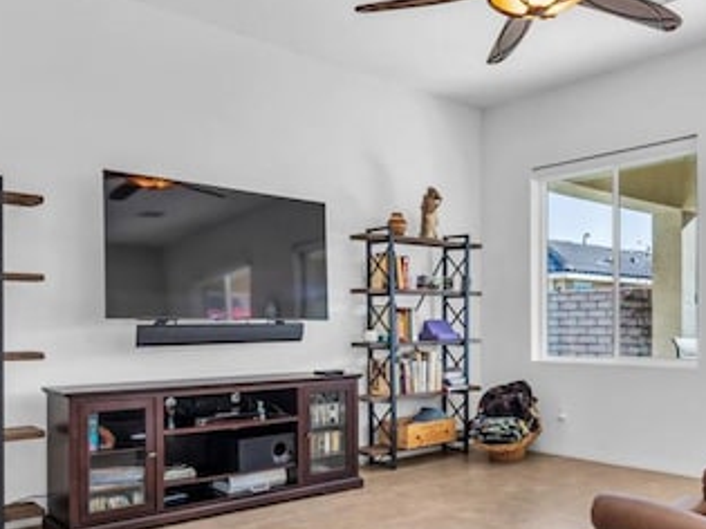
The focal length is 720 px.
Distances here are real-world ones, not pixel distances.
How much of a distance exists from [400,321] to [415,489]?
1405 millimetres

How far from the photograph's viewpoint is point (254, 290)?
4851mm

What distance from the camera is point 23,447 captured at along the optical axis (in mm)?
4297

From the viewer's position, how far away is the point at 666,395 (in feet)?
16.1

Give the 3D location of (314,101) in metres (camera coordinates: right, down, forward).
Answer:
(-0.25, -1.20, 5.59)

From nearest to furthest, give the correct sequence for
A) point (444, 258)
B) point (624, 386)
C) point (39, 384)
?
point (39, 384)
point (624, 386)
point (444, 258)

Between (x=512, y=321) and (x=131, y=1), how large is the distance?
367cm

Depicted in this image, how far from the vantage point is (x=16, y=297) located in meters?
4.37

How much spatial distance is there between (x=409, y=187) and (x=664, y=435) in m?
2.85

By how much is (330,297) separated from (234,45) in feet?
6.10

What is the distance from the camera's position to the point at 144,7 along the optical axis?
4.89 m

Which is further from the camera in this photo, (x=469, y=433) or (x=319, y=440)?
(x=469, y=433)

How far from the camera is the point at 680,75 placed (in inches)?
197

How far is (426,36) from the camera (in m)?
5.04

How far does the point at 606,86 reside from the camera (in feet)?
18.2

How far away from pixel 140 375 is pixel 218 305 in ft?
2.08

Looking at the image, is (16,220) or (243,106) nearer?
(16,220)

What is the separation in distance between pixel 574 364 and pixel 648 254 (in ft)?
3.52

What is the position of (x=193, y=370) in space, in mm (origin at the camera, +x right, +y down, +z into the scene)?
(-995, 699, 4874)

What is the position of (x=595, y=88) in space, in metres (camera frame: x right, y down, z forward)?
(1.95, -1.42, 5.63)

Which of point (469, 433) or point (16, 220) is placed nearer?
point (16, 220)

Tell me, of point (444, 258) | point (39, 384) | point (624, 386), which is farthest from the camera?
point (444, 258)

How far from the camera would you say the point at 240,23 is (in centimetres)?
506
